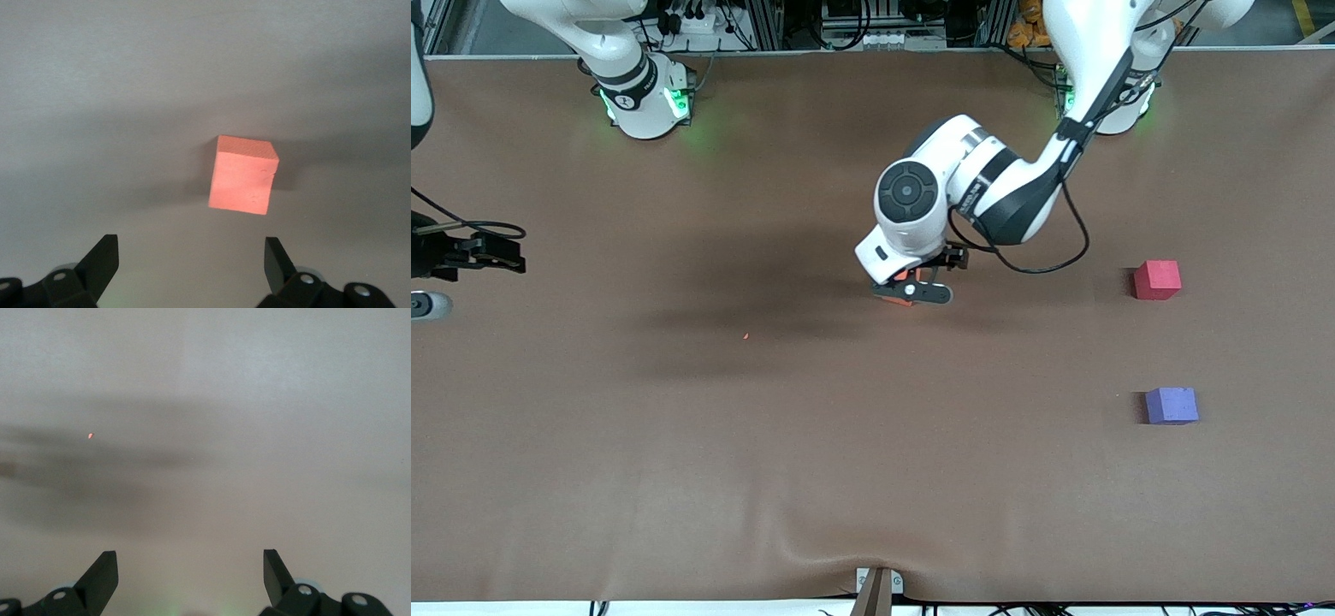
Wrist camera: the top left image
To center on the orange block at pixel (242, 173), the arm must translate right.
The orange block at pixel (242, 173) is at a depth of 23.6cm.
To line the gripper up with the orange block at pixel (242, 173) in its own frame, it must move 4.0cm up.
